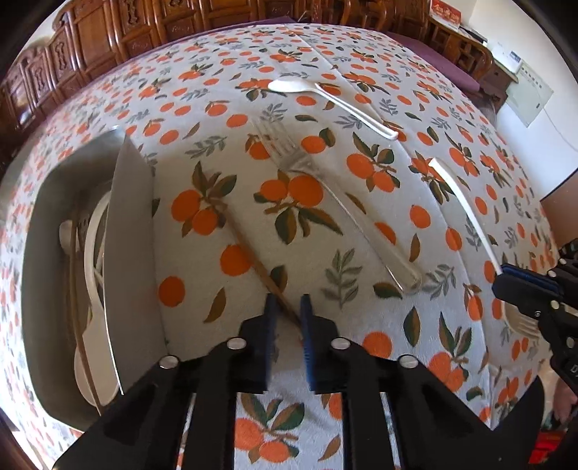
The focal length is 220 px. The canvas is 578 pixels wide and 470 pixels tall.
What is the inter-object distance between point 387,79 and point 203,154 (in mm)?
281

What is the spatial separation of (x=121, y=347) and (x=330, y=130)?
0.220 m

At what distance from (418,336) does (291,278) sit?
9.7 cm

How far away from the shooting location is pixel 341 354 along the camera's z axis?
7.3 centimetres

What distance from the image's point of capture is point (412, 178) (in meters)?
0.167

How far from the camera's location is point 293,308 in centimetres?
13.0

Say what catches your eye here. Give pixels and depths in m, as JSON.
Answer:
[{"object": "orange-print tablecloth", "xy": [202, 152], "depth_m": 0.170}, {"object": "grey metal tray", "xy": [130, 231], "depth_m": 0.111}, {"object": "single brown chopstick", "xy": [249, 250], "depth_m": 0.141}, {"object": "white spoon", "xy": [332, 101], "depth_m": 0.200}, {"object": "metal fork", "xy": [340, 203], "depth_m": 0.154}]

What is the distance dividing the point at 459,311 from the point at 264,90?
0.936 ft

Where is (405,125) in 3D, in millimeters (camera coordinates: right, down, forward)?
(129, -133, 194)

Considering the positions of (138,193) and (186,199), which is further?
(186,199)

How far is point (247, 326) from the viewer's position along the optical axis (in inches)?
3.73

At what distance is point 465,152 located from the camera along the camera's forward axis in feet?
0.618

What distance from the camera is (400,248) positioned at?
0.144 meters

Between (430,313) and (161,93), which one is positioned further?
(161,93)

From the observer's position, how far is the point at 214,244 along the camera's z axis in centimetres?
14.2

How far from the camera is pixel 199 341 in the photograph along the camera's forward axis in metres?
0.120

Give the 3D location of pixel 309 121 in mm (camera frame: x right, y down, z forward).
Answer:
(20, -116, 184)

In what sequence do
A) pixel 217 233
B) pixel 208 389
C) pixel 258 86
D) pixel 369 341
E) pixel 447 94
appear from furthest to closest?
pixel 447 94
pixel 258 86
pixel 217 233
pixel 369 341
pixel 208 389
